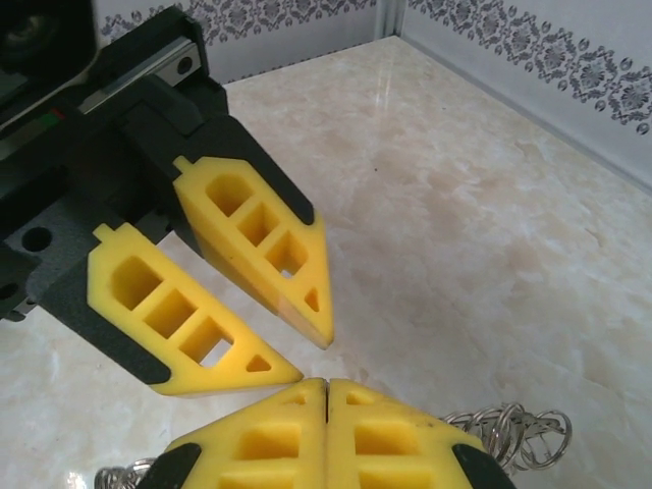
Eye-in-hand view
What is the direct line distance between the spot at (408, 136) and the spot at (30, 464)? Measure in centimeters. 52.6 centimeters
What's the distance to the spot at (408, 136) from the camera position? Measure in centimeters. 55.2 centimeters
Tell me which of the spot at (531, 129) and the spot at (412, 197) is more distant from the lens. the spot at (531, 129)
Which of the spot at (118, 406) and the spot at (70, 120) is the camera farther from? the spot at (118, 406)
How far does the spot at (30, 464) lie from the point of view of this shot? Measure in centimeters. 29.6 centimeters
Let me know the depth of the spot at (35, 53). Measure in centimeters. 7.9 centimeters
I'm wondering how far the spot at (531, 129) is from the spot at (35, 53). Measure in centimeters. 60.9 centimeters
